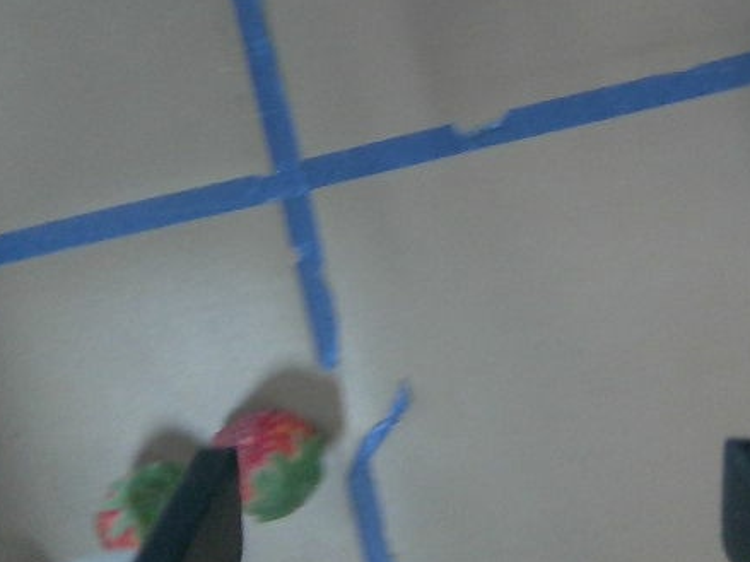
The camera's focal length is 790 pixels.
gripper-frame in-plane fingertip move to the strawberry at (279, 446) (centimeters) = 5 left, 3 down
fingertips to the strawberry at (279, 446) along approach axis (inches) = 3
